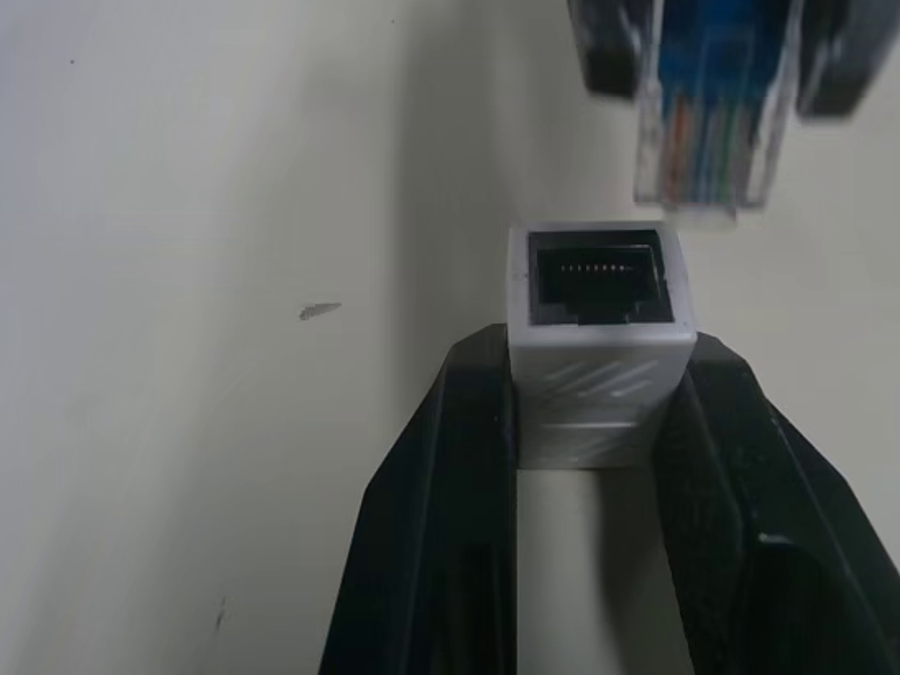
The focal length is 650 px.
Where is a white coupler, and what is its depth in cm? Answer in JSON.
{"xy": [598, 337], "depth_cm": 7.0}
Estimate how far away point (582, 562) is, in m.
0.09
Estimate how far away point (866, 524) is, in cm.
6.1
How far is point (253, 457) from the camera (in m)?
0.09
